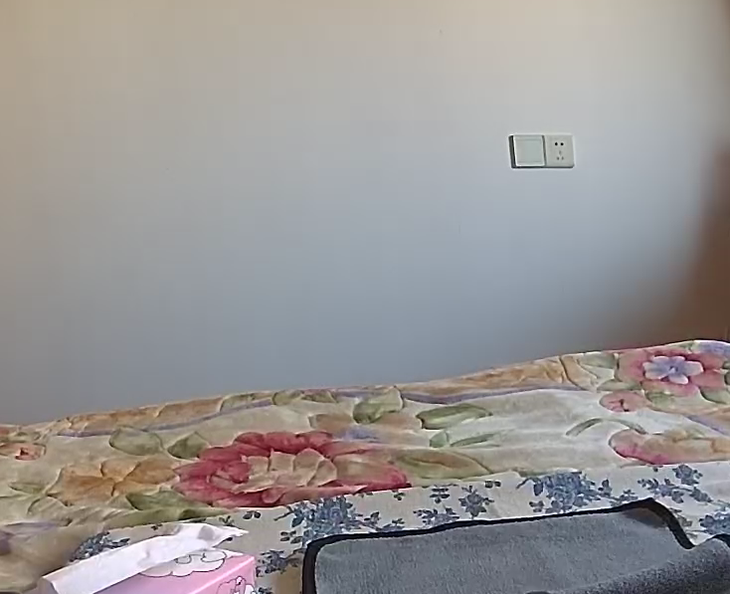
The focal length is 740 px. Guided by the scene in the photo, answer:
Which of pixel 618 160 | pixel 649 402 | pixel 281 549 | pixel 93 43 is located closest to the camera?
pixel 281 549

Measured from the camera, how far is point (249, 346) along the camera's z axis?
186.1 cm

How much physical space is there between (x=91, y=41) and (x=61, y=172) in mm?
353

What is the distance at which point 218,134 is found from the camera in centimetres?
179.8

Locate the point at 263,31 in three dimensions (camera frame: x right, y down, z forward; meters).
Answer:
(-0.239, -0.680, 1.784)

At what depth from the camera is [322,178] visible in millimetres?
1839

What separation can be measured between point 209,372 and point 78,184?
592mm

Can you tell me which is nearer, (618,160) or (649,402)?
(649,402)

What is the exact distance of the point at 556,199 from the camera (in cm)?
190.8

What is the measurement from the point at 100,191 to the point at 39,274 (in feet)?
0.876

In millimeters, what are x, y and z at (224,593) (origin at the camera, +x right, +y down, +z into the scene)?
(-83, 177, 413)

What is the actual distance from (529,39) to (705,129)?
1.854 ft

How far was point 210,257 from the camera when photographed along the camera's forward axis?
182.9cm

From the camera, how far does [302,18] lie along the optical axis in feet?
5.879

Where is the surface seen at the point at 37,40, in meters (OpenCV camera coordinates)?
(-0.816, -0.699, 1.712)

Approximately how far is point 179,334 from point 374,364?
503 mm

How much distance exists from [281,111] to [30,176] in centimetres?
65.8

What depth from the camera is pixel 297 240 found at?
6.065ft

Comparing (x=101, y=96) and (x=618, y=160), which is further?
(x=618, y=160)

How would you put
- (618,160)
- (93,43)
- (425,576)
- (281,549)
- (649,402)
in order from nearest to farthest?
(425,576), (281,549), (649,402), (93,43), (618,160)

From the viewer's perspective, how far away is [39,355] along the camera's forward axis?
5.900 ft

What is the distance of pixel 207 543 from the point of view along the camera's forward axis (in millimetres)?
416

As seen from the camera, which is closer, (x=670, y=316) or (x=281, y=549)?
(x=281, y=549)
